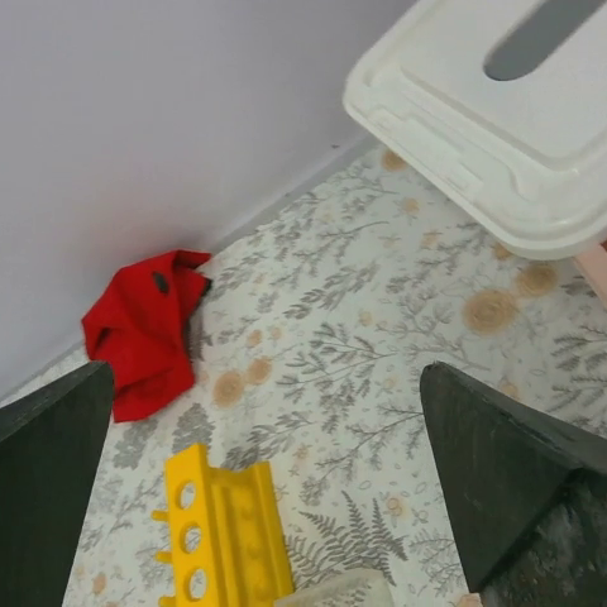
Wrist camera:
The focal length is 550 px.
(1) The white lid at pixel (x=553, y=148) is where the floral-print table cover at pixel (x=369, y=287) needs to go. Does it have to move closer to the camera or farther from the camera?
Solution: Closer.
(2) In the picture, would the floral-print table cover at pixel (x=369, y=287) be moved right or left to get to the white lid?
Solution: Right.
(3) which way does the floral-print table cover at pixel (x=369, y=287) move in the image to get to the white lid, up or down?
Solution: Up.
